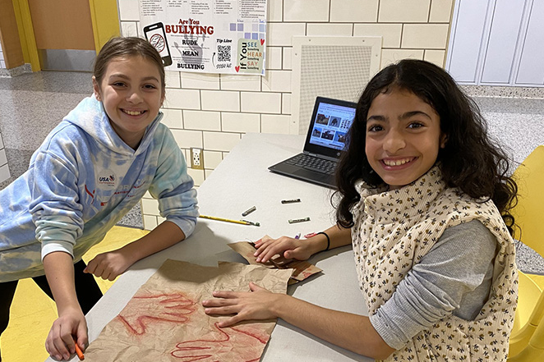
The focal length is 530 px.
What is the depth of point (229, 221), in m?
1.447
